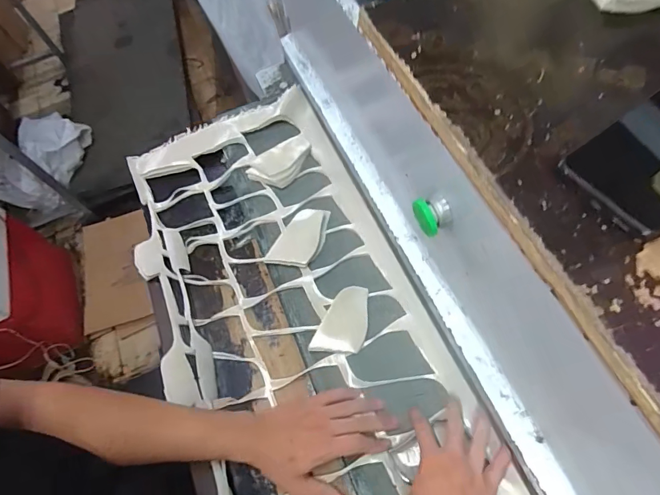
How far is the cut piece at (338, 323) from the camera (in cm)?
56.1
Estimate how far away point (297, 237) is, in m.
0.619
